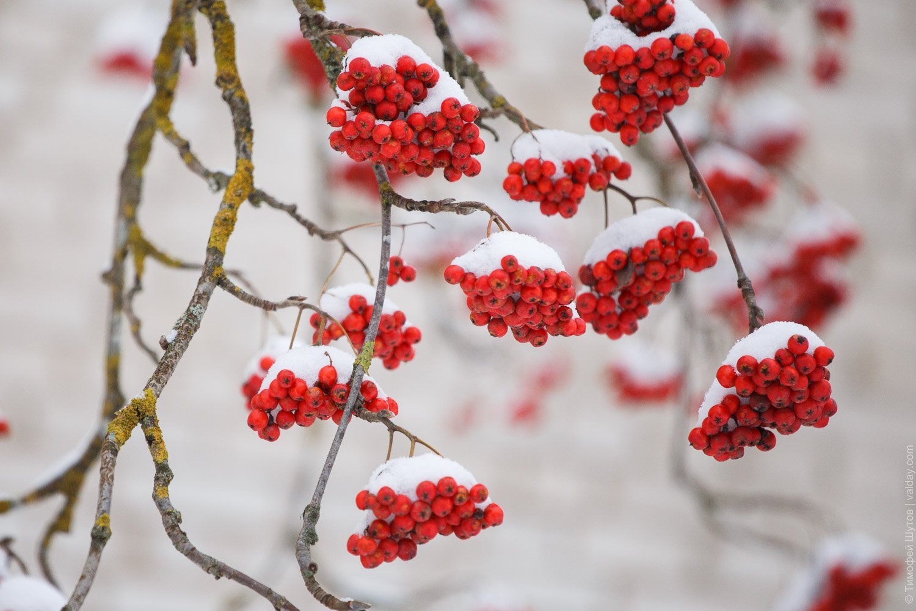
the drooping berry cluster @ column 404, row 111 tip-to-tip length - 95 mm
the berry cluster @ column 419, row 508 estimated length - 82 mm
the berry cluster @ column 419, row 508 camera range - 625 mm
